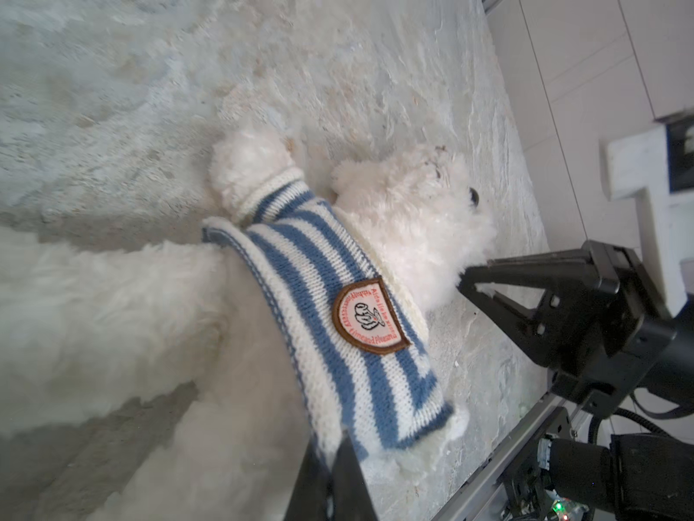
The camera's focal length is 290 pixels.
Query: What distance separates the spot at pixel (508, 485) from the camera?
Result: 322 mm
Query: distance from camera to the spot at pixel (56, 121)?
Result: 149 mm
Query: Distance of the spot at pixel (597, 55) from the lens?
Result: 573 mm
